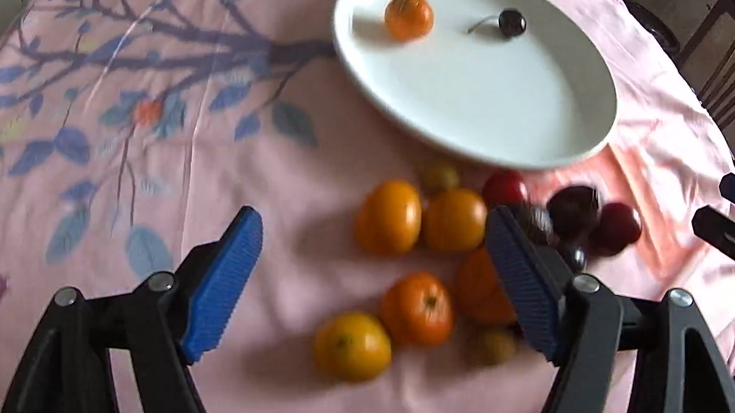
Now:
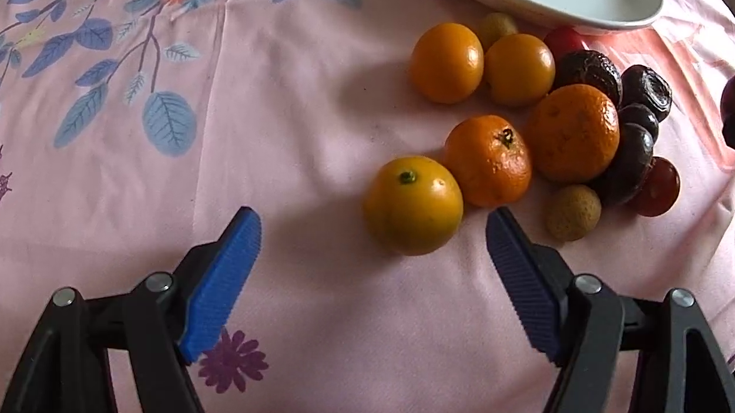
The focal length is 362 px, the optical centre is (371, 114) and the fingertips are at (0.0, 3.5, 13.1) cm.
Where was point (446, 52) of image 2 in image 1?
[386, 214]
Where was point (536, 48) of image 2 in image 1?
[470, 205]
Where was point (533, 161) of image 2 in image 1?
[457, 311]
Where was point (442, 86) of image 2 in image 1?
[381, 244]
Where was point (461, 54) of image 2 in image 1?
[399, 215]
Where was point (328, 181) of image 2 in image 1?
[285, 322]
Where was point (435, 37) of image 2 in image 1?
[377, 203]
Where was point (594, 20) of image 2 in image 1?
[536, 162]
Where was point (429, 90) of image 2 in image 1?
[370, 247]
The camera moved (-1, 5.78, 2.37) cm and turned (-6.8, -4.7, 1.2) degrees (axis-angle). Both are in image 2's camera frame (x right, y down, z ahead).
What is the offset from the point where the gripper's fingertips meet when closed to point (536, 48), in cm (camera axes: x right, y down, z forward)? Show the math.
In image 1: (470, 205)
Lens distortion: too large to triangulate
Depth by eye ≈ 15.8 cm
Right of the camera ≈ 7.8 cm
Down from the camera ≈ -3.2 cm
Offset = (right, down, depth) - fingertips = (7.8, -3.2, 15.8) - (0.0, 3.5, 13.1) = (7.8, -6.7, 2.7) cm
Between the fingers? no
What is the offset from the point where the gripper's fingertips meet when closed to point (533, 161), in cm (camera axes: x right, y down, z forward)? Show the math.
In image 1: (457, 311)
Lens distortion: too large to triangulate
Depth by eye ≈ 14.5 cm
Right of the camera ≈ 7.0 cm
Down from the camera ≈ 2.0 cm
Offset = (right, down, depth) - fingertips = (7.0, 2.0, 14.5) - (0.0, 3.5, 13.1) = (7.0, -1.5, 1.4) cm
Between the fingers? no
